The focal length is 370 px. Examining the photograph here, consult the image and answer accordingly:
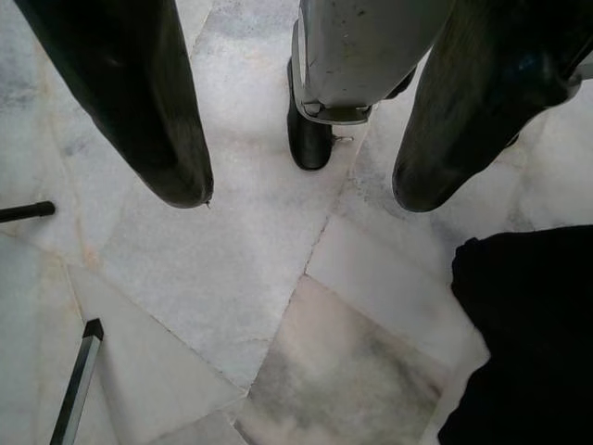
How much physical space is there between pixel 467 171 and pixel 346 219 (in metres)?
0.54

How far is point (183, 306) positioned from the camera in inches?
24.33

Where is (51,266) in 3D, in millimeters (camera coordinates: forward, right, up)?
(615, -409, -59)

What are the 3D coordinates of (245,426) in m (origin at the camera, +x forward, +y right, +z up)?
(0.628, -0.086, -0.334)

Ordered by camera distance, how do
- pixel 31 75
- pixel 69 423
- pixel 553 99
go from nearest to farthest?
pixel 553 99, pixel 69 423, pixel 31 75

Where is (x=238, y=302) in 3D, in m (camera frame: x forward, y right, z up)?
(0.618, -0.096, -0.120)

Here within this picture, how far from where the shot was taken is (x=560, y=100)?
6.2 cm

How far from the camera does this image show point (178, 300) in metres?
0.62

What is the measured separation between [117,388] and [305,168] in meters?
0.49

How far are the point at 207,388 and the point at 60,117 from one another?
0.51 meters

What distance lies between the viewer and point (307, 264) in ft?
2.02

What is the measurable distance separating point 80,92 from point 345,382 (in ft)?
2.11

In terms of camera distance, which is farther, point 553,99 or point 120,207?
point 120,207

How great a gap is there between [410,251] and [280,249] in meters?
0.22

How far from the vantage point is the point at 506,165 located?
0.62 metres

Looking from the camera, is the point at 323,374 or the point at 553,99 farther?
the point at 323,374

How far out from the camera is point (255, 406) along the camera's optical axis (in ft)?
2.06

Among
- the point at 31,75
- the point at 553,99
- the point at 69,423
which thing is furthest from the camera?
the point at 31,75

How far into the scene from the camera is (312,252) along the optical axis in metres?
0.62

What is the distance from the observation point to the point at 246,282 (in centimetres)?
61.7

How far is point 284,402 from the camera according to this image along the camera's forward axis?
62.8cm

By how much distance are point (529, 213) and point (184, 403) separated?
664mm

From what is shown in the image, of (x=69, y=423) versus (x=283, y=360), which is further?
(x=283, y=360)
